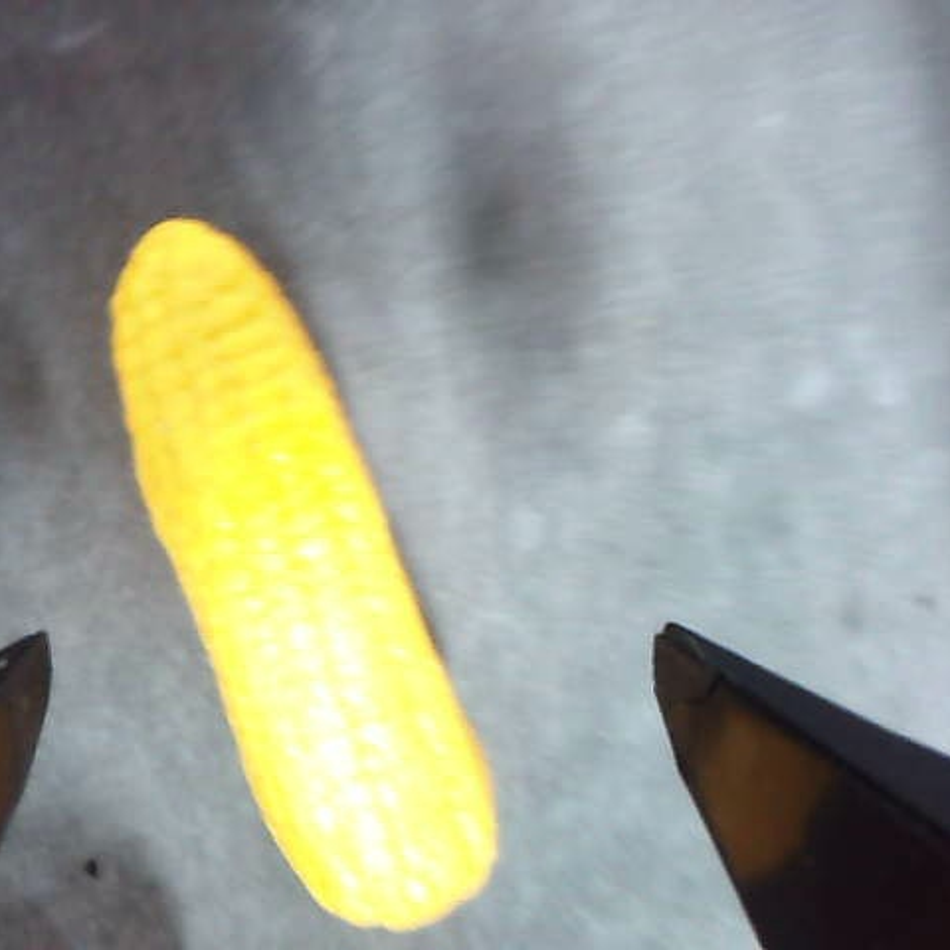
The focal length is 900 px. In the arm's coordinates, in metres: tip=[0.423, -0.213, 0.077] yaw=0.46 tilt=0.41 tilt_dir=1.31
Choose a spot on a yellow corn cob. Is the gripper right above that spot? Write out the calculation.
Yellow corn cob: at (365, 762)
Where the gripper would land: (318, 626)
Gap right in the picture ≈ 0.008 m
Gap up in the picture ≈ -0.024 m
Picture right, in the arm's axes = (cos(yaw), sin(yaw)) = (cos(0.46), sin(0.46)) = (0.896, 0.444)
Picture up, in the arm's axes = (-sin(yaw), cos(yaw)) = (-0.444, 0.896)
Move = gap right × picture right + gap up × picture up = 0.008 × (0.896, 0.444) + (-0.024) × (-0.444, 0.896) = (0.018, -0.018) m
New position = tip + move = (0.423, -0.213) + (0.018, -0.018) = (0.441, -0.231) m
Distance to move = √(0.018² + (-0.018)²) = 0.025 m
Lined up (within 0.02 m)? 0.025 ≥ 0.02, so no
